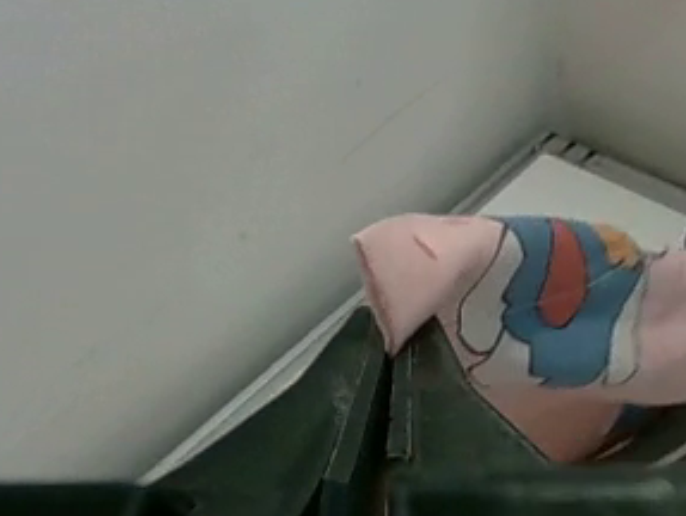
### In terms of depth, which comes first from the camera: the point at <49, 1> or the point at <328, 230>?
The point at <49, 1>.

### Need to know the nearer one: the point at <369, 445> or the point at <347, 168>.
The point at <369, 445>.

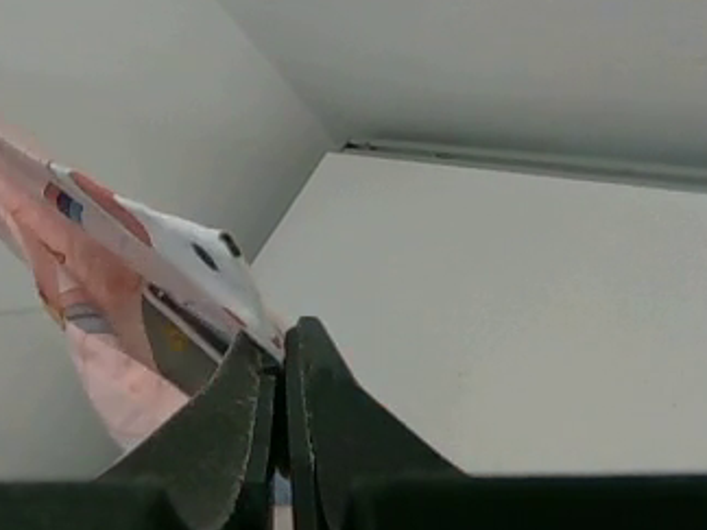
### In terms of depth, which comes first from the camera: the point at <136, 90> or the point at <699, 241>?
The point at <699, 241>.

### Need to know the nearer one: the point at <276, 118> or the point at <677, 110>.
The point at <677, 110>.

